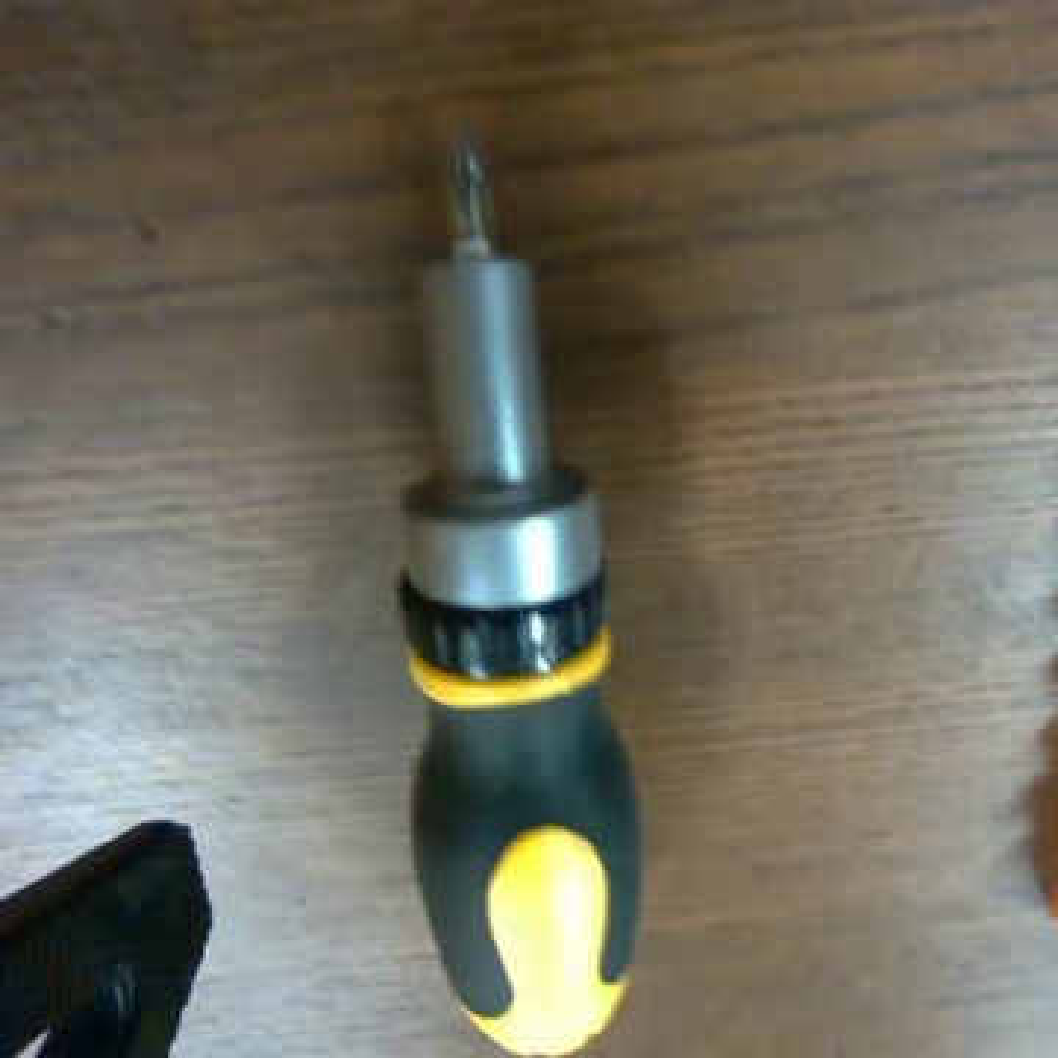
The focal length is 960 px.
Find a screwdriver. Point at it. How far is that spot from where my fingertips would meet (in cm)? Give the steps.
Where the fingertips would meet: pixel (649, 869), depth ≈ 9.5 cm
Screwdriver: pixel (524, 809), depth ≈ 11.1 cm
Forward = object depth - fingertip depth = 11.1 - 9.5 = 1.6 cm
Right of the fingertips ≈ -1.5 cm
Down from the fingertips ≈ -0.1 cm
Distance = sqrt(forward^2 + right^2 + down^2) = sqrt(1.6^2 + (-1.5)^2 + (-0.1)^2) = 2.2 cm
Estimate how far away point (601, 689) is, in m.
0.12
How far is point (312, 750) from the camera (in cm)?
14.1
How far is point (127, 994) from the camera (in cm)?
8.3
